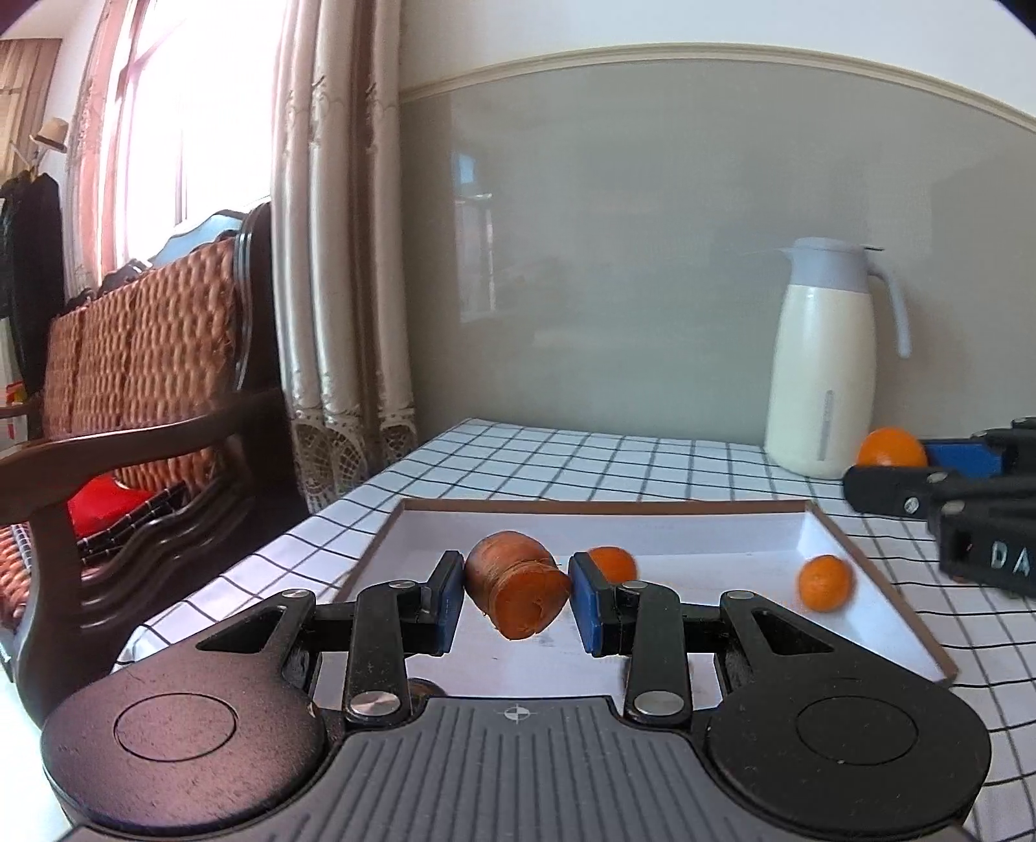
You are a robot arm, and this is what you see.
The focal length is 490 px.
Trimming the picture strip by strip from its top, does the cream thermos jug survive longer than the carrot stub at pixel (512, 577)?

no

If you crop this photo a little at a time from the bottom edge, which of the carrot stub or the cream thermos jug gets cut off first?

the carrot stub

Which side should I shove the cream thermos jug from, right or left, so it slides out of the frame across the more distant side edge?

right

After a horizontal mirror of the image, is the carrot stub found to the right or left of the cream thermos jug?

right

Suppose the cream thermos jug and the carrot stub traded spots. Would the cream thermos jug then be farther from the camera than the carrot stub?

no

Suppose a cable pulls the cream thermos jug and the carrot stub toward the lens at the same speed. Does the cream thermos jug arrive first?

no

